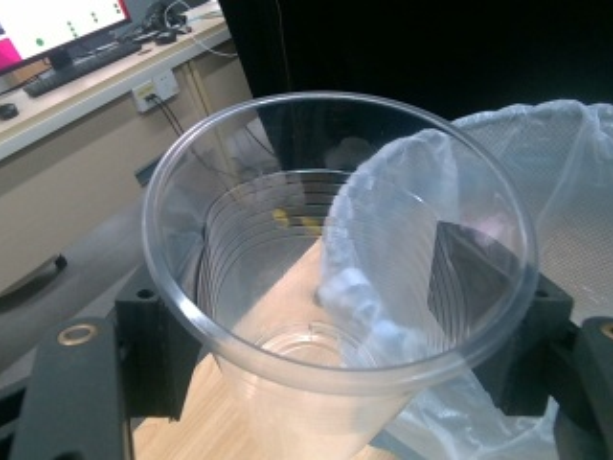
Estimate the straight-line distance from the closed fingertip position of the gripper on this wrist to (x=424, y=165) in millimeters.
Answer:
41

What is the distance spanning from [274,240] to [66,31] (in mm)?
1722

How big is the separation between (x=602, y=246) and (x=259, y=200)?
303mm

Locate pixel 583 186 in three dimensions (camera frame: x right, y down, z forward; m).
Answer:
(0.200, -0.031, 0.313)

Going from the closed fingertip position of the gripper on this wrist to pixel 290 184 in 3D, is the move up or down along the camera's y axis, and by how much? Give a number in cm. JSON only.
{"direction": "up", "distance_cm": 2.4}

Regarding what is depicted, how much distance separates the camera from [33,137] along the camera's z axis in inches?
45.80

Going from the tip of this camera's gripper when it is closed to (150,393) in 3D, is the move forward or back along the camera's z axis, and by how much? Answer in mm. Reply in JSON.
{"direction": "back", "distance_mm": 35}

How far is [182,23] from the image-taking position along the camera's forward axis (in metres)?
1.631

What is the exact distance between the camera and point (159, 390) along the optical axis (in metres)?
0.079

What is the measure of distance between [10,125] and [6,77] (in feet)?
1.506

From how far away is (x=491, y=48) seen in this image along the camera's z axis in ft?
3.290

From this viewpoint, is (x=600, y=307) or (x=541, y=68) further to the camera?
(x=541, y=68)

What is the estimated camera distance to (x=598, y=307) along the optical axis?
354 millimetres

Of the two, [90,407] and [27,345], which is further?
[27,345]

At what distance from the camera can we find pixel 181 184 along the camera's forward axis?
9.4 cm

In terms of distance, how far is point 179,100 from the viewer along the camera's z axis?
151.0 cm

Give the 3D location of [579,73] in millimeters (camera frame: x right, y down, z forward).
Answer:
(554, -318, 878)

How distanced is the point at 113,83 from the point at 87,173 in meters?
0.308

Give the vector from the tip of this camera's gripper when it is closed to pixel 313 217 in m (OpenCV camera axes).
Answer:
(0.000, -0.012, 0.049)

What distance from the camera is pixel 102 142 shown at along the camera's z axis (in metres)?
1.343

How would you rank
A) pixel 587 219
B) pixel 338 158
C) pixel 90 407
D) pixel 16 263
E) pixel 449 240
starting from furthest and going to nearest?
pixel 16 263, pixel 587 219, pixel 338 158, pixel 449 240, pixel 90 407

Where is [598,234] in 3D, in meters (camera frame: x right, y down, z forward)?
(0.220, 0.004, 0.327)

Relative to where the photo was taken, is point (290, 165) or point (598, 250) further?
point (598, 250)

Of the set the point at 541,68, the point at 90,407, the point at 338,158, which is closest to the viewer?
the point at 90,407

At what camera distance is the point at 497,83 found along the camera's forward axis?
3.417 ft

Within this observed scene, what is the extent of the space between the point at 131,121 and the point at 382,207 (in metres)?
1.449

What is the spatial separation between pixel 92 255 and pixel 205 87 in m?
0.931
